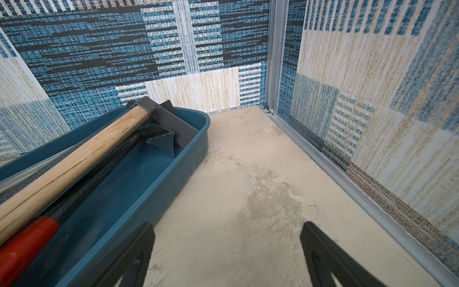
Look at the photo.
finger-to-small hoe located at x=74, y=168 gap (m)	0.189
the teal plastic storage box located at x=174, y=179 left/right from fingers (m)	left: 0.075
the teal plastic storage box located at x=174, y=179 forward distance from tips along the gripper's axis (m)	0.117
